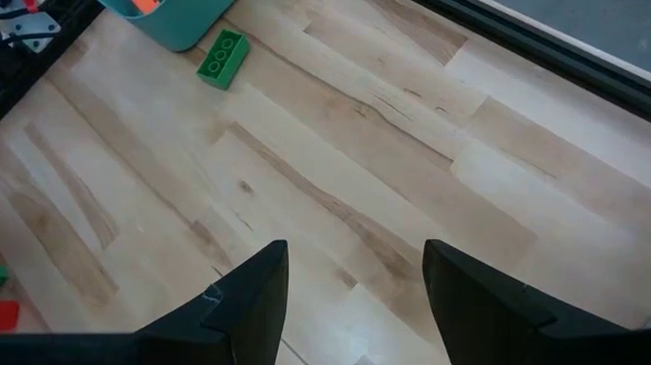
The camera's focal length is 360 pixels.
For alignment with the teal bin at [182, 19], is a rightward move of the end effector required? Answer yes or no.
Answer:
no
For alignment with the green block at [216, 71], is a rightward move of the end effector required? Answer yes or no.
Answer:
no
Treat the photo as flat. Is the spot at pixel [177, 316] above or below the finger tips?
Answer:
below
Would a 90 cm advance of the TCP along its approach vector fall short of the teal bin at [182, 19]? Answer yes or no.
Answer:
no
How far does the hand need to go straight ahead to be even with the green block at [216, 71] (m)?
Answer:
roughly 0.336 m
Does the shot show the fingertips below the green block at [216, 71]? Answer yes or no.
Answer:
yes
